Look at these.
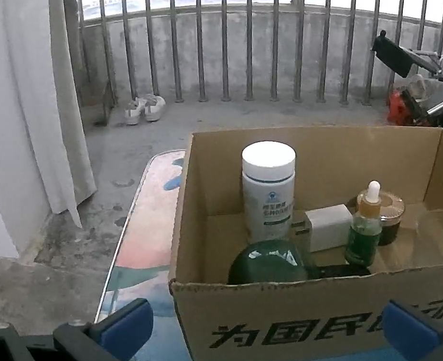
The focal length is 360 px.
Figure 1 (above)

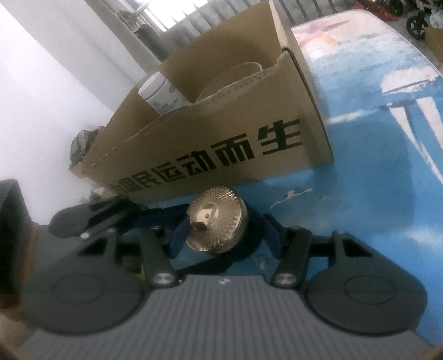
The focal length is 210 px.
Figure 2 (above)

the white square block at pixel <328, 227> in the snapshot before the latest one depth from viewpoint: 0.4m.
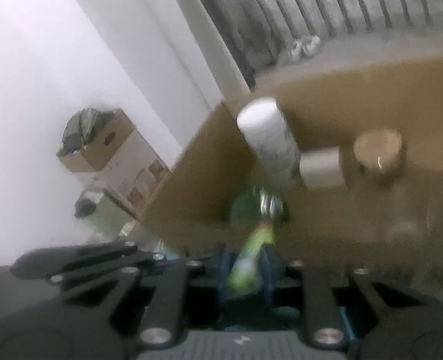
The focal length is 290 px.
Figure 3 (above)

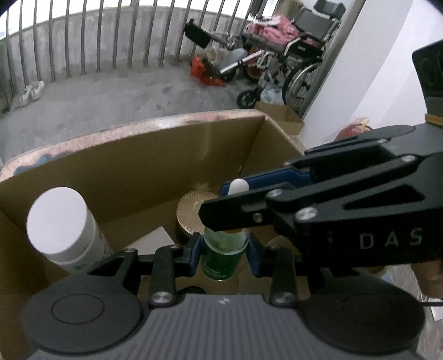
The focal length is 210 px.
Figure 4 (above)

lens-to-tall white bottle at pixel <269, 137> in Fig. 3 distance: 0.3m.
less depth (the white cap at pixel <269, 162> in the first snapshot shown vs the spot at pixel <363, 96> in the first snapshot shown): The white cap at pixel <269, 162> in the first snapshot shown.
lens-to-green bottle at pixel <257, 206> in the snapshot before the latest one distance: 0.3m.
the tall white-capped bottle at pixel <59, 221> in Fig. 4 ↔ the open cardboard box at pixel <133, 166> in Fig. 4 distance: 0.1m.
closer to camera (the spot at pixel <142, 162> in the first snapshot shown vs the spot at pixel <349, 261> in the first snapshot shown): The spot at pixel <349, 261> in the first snapshot shown.
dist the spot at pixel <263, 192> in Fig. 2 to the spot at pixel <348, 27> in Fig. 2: 0.4m.
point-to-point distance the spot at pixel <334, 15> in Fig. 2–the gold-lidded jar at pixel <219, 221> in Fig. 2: 0.5m.
